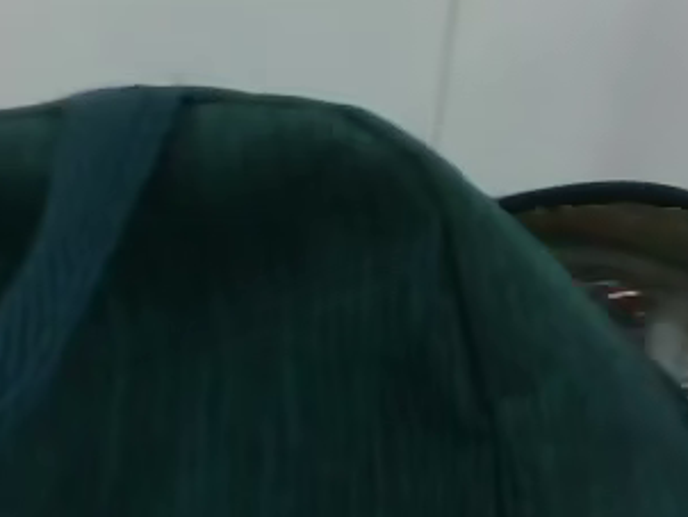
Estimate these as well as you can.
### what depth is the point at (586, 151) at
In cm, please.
Roughly 85.8 cm.

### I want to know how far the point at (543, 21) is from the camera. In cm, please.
About 80.4 cm.

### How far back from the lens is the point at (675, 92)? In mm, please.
932 mm or so.

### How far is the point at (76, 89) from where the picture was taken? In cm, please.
It's about 55.2 cm away.

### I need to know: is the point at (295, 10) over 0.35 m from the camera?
Yes

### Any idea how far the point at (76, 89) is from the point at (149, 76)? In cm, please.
Just about 3.9 cm.

